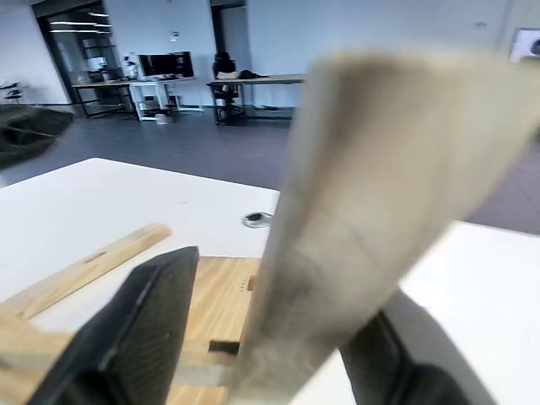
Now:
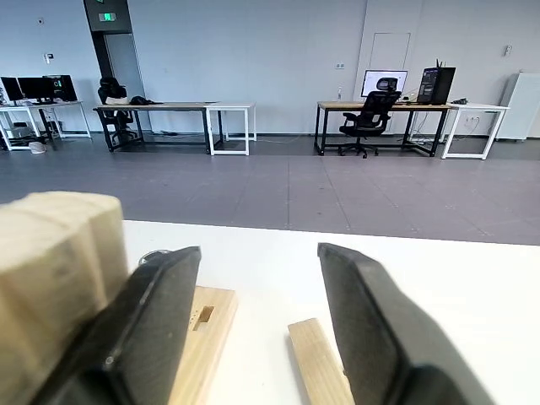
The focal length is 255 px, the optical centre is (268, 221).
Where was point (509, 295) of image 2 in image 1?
out of view
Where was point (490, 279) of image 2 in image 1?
out of view
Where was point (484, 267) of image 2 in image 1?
out of view
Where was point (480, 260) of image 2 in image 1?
out of view
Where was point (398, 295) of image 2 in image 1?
on the gripper
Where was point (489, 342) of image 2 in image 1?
out of view
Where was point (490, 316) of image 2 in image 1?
out of view
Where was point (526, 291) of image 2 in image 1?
out of view
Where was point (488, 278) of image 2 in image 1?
out of view
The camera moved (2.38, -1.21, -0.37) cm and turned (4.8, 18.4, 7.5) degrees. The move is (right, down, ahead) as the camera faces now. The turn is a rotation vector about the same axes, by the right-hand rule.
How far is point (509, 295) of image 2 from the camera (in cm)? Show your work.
Same point in image 1: out of view, so can't triangulate
Depth by eye ≈ 31.4 cm
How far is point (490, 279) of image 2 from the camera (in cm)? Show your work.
Same point in image 1: out of view, so can't triangulate
Depth by eye ≈ 33.9 cm
